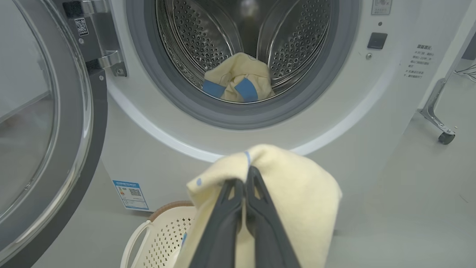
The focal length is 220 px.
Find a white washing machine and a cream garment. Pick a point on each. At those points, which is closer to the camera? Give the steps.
White washing machine: at (94, 54), depth ≈ 30.8 cm
Cream garment: at (236, 83), depth ≈ 47.2 cm
Comparison: 30.8 < 47.2
Closer to the camera: white washing machine
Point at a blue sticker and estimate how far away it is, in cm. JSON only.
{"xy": [128, 189], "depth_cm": 53.8}
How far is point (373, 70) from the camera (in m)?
0.335
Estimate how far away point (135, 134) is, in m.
0.430
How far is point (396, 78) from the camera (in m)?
0.323
